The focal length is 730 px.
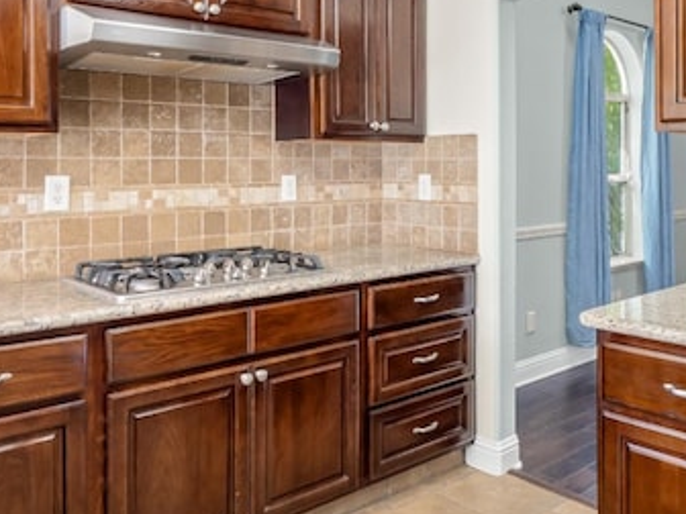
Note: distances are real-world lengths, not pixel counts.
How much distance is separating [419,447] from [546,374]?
5.31 feet

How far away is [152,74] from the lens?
2.85m

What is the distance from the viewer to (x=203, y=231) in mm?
3108

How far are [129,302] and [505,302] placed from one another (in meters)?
1.62

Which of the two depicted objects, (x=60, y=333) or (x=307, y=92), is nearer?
(x=60, y=333)

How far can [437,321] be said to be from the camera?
10.1 feet

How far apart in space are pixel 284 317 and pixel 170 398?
441 millimetres

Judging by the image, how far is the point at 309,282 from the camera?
8.60 feet

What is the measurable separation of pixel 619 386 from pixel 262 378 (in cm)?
119

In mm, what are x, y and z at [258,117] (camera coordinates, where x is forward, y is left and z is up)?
(3198, 360, 612)

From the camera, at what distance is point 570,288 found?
4452 millimetres

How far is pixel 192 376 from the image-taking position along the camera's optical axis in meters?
2.43

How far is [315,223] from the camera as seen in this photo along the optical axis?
135 inches

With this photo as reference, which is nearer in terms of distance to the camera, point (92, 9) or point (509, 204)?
point (92, 9)

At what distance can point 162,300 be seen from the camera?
2316 mm

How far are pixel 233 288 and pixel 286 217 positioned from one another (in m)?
0.92

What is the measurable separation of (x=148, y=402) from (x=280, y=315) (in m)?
0.49

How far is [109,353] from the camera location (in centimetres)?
227

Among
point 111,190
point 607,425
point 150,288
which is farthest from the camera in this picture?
point 111,190

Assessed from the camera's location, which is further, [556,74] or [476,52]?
[556,74]

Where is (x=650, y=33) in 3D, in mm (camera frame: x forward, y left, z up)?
(4935, -2240, 1625)

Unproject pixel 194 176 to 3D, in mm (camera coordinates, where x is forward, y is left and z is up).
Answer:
(3059, 589, 337)

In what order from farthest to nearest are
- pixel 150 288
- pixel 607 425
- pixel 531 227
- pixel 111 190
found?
pixel 531 227, pixel 111 190, pixel 150 288, pixel 607 425
